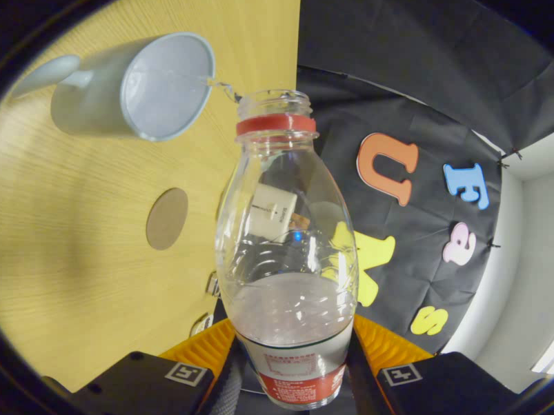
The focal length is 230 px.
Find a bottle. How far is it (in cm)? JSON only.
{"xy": [286, 246], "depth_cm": 8.2}
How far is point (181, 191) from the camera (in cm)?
33.2
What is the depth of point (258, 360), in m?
0.094
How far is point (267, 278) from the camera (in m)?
0.084
